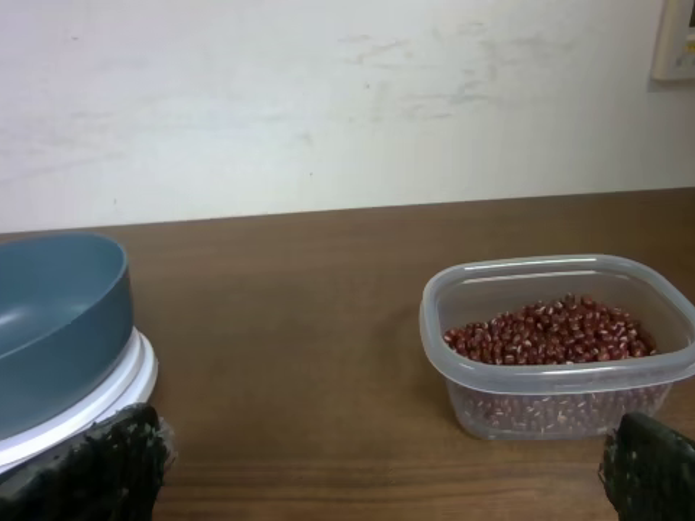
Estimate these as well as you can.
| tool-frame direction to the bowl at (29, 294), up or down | Down. |
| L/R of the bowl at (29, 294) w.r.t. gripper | Left. |
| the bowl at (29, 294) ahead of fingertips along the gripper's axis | 24.0 centimetres. |
